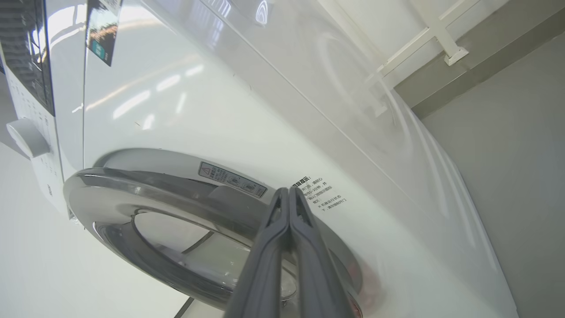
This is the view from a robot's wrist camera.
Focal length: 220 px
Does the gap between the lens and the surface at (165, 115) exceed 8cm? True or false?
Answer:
true
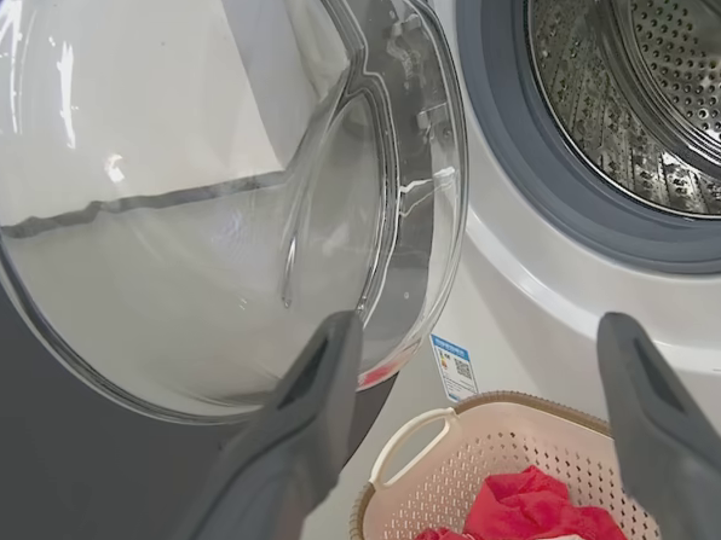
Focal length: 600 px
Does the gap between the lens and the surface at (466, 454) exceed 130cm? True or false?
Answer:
false
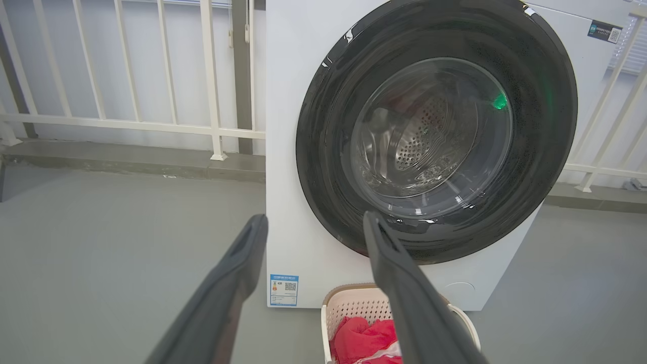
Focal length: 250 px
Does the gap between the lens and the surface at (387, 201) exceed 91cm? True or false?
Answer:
false
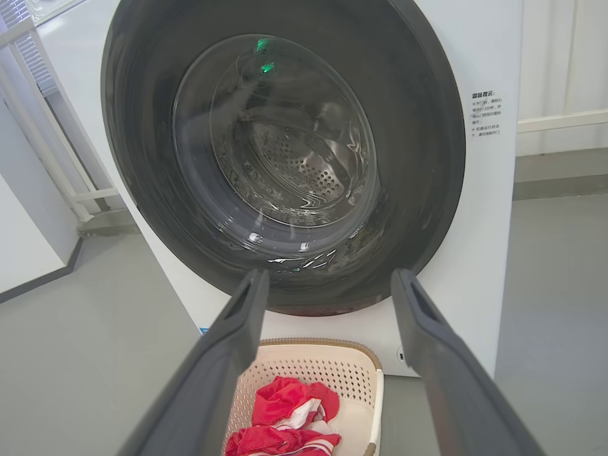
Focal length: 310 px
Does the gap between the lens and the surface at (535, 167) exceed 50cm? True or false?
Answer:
true
